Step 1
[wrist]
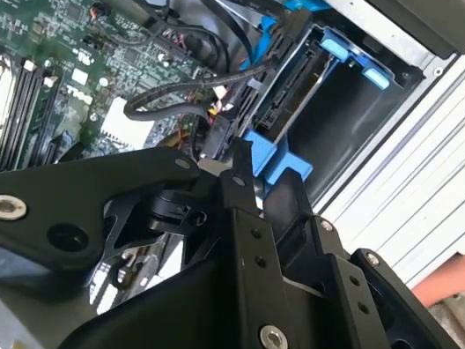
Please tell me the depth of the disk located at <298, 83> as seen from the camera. 8.4 inches
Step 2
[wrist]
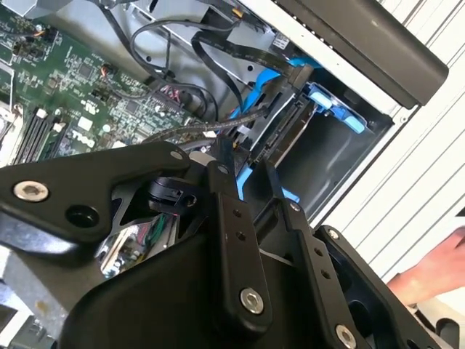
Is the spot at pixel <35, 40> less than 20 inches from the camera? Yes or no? yes
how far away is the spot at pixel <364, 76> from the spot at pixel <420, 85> 1.5 inches
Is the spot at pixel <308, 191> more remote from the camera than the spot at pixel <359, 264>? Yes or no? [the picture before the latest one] yes
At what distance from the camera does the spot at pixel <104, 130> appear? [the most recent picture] 12.9 inches
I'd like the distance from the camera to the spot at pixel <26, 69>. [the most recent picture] 12.1 inches
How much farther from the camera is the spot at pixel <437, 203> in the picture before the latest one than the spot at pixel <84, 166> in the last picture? 13.0 inches
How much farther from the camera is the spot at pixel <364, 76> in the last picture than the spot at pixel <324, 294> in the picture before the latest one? 3.6 inches
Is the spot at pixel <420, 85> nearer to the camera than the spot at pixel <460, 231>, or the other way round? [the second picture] the spot at pixel <420, 85>
